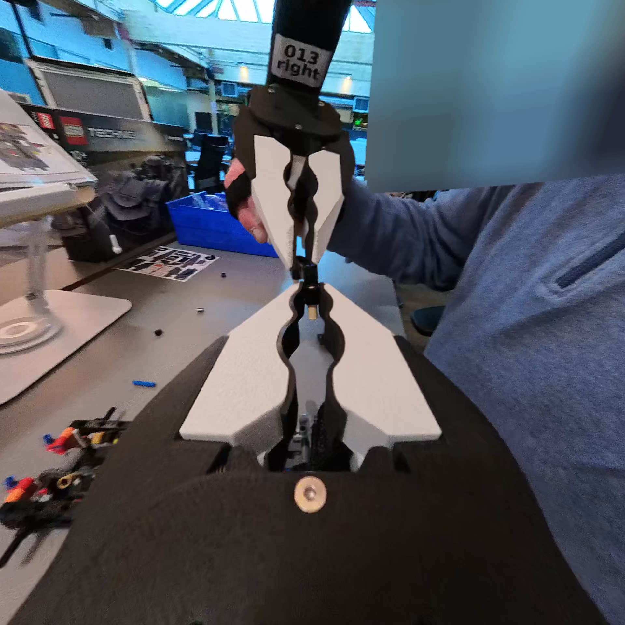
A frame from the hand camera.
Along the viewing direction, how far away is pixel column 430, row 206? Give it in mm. 404 mm
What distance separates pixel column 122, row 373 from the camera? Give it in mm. 317 mm
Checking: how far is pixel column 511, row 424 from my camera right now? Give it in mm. 210 mm
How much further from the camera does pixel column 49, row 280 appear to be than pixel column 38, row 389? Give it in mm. 187 mm
